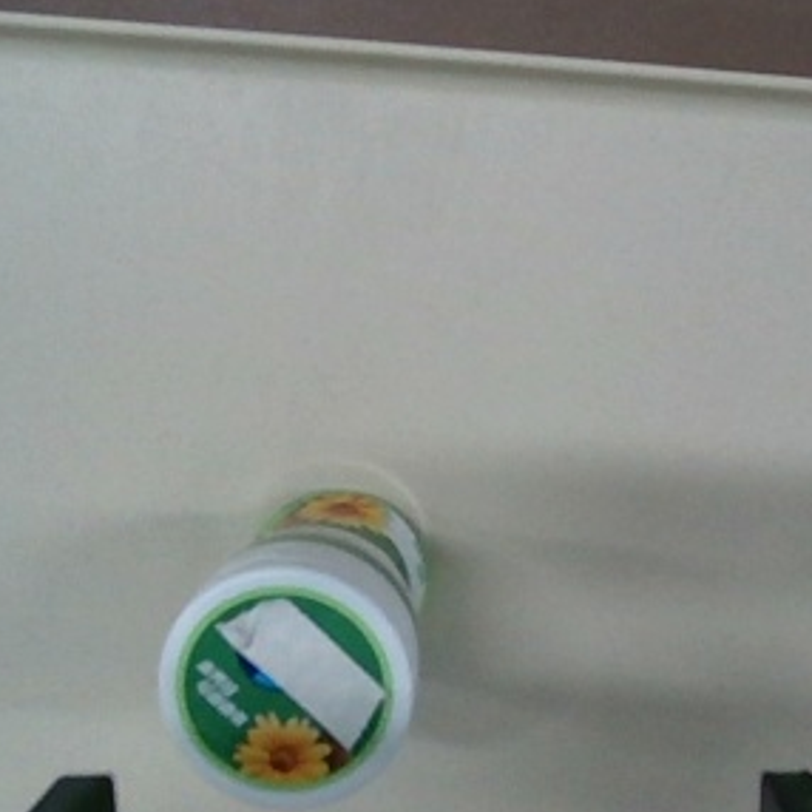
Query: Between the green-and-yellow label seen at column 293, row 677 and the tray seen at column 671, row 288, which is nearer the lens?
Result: the green-and-yellow label
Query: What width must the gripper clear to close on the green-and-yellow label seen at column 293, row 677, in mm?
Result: ~44 millimeters
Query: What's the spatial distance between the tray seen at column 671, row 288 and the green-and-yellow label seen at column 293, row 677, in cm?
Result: ~14.7 centimeters
